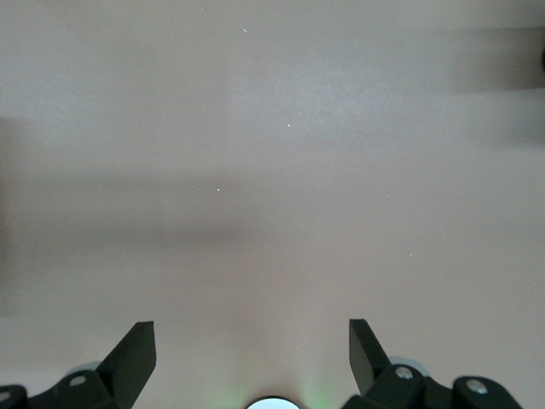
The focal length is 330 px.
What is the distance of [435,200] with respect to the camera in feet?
2.015

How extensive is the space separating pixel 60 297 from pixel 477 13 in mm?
926

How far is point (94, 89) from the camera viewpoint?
0.569 meters

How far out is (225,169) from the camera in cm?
60.0

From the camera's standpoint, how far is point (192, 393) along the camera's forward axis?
27.69 inches

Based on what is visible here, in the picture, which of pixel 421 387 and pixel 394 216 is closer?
pixel 421 387

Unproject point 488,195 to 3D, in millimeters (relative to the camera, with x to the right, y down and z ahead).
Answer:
(401, -19, 613)

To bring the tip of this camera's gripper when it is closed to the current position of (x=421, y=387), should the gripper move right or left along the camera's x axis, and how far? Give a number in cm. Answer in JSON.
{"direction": "right", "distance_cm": 5.5}

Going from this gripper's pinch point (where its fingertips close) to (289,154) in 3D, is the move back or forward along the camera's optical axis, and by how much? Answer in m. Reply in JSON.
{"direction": "forward", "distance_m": 0.431}

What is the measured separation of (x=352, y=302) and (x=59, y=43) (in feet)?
2.321

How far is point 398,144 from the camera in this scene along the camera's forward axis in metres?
0.592

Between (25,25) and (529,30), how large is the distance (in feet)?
2.768

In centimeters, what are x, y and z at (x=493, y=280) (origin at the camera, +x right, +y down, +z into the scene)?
(43.6, 14.9, 65.0)

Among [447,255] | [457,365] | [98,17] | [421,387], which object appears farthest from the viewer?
[457,365]

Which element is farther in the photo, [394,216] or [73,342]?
[73,342]

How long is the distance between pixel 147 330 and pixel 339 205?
50.7 centimetres

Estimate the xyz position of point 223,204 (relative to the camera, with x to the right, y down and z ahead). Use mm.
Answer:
(-95, -2, 615)

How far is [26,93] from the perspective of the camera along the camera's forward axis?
0.570 metres

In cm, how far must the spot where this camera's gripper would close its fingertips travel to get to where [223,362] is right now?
59.7

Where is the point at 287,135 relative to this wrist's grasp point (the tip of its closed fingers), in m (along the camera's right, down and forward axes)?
(0.034, -0.186, 0.424)

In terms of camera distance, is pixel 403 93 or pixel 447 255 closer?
pixel 403 93

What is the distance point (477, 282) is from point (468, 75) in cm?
39.4

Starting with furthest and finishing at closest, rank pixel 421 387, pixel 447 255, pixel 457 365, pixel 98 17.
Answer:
pixel 457 365
pixel 447 255
pixel 98 17
pixel 421 387

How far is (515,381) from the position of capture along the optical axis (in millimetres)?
699

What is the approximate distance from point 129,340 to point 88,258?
0.594m

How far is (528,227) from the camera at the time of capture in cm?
62.6

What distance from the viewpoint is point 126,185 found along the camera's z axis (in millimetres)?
606
